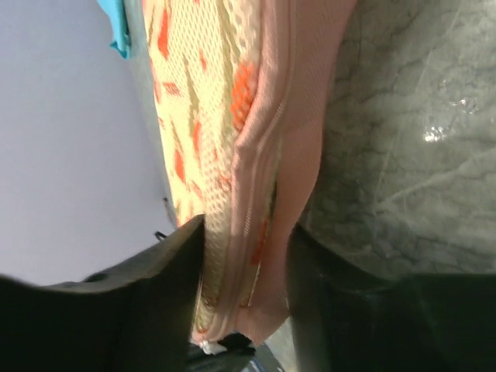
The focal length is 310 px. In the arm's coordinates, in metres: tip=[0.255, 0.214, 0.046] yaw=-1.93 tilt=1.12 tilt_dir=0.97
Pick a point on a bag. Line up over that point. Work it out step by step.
Bag: at (242, 67)
Where the gripper would land: (302, 201)
Error right in the picture ≈ 0.016 m (measured in the arm's xy plane; from this camera angle, the point appears left of the landing spot)
Error up in the picture ≈ 0.079 m
Picture right, in the arm's axes = (cos(yaw), sin(yaw)) = (cos(-1.93), sin(-1.93)) = (-0.352, -0.936)
Picture up, in the arm's axes = (-sin(yaw), cos(yaw)) = (0.936, -0.352)
Move = error right · picture right + error up · picture up = 0.016 · (-0.352, -0.936) + 0.079 · (0.936, -0.352) = (0.068, -0.043) m
New position = tip + move = (0.255, 0.214) + (0.068, -0.043) = (0.323, 0.171) m
Length of the move = √(0.068² + (-0.043)²) = 0.080 m
Already lined up (within 0.02 m)? 0.080 ≥ 0.02, so no
